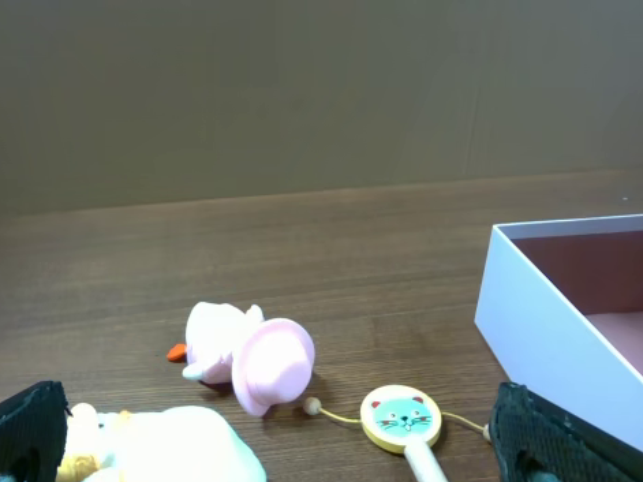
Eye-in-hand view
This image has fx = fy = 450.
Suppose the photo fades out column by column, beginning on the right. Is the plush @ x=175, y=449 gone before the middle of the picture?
no

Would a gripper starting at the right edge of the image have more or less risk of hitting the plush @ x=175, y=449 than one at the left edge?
less

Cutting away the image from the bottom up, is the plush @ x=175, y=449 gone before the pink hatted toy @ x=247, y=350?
yes

